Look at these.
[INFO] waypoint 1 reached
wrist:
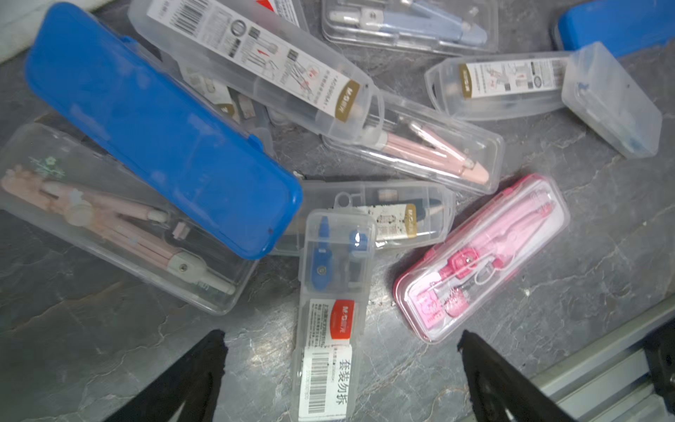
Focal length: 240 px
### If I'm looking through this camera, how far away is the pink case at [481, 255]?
174 millimetres

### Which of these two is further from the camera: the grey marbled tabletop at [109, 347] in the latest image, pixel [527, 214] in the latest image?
pixel [527, 214] in the latest image

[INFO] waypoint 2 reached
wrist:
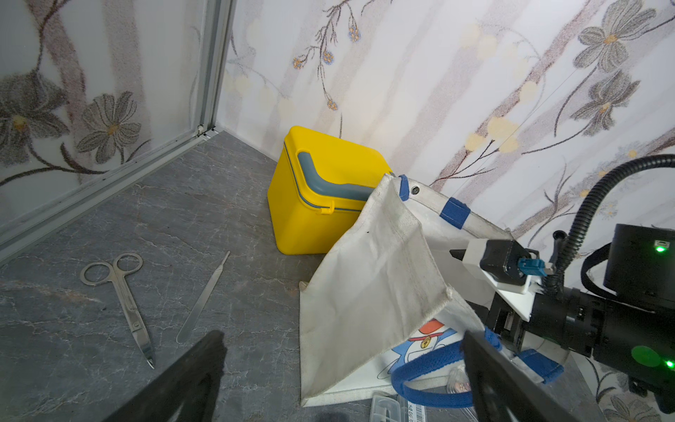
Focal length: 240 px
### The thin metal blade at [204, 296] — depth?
299 millimetres

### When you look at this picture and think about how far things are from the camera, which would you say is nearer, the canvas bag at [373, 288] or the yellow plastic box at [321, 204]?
the canvas bag

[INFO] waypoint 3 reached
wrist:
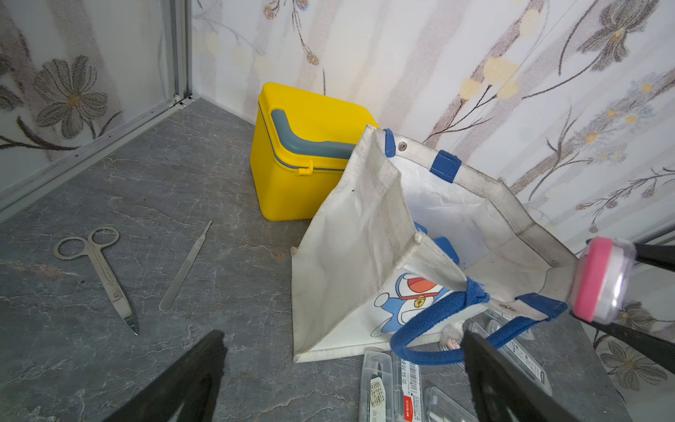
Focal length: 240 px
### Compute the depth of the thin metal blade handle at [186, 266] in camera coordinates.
295 millimetres

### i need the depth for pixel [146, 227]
301 millimetres

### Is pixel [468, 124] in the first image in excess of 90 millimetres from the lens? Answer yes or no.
yes

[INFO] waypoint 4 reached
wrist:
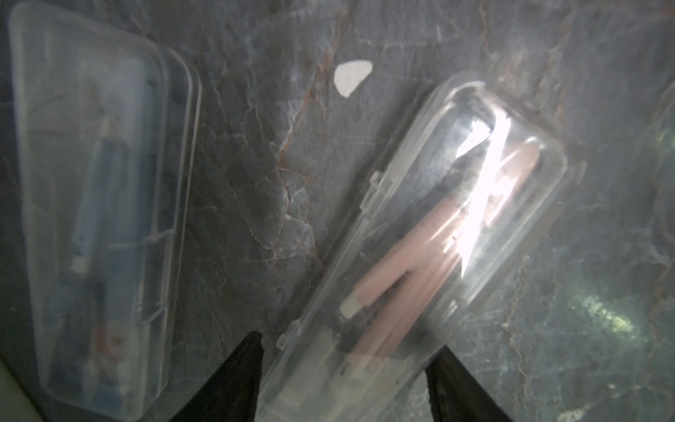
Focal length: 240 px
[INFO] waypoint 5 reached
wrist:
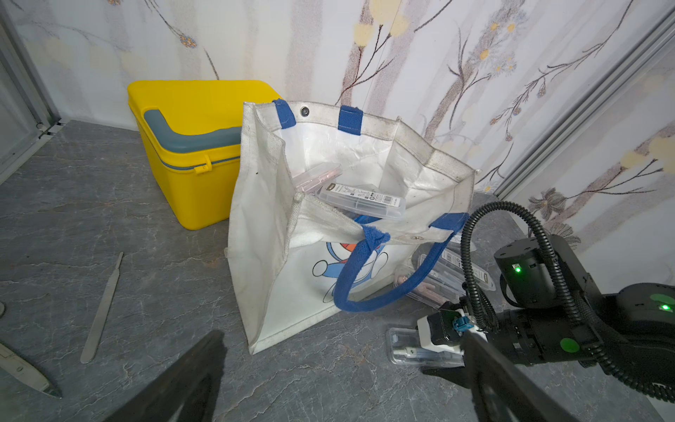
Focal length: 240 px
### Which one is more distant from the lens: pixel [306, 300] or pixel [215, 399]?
pixel [306, 300]

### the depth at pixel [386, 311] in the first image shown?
175 millimetres

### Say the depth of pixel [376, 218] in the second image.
268 millimetres

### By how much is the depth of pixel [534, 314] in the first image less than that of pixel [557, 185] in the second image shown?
326 millimetres

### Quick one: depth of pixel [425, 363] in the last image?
352 millimetres

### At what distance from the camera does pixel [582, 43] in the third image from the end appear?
397 millimetres

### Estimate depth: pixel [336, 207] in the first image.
155 millimetres

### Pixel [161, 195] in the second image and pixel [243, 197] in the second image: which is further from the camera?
pixel [243, 197] in the second image

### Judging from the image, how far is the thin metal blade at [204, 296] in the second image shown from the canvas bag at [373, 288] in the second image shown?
215 millimetres

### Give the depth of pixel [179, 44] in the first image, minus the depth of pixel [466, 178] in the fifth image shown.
-205 millimetres

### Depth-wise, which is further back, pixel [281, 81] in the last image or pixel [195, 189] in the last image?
pixel [281, 81] in the last image

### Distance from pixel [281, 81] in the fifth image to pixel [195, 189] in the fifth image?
287 millimetres

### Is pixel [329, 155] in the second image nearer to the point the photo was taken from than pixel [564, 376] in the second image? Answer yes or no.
yes

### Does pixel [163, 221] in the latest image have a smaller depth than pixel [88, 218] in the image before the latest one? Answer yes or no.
no

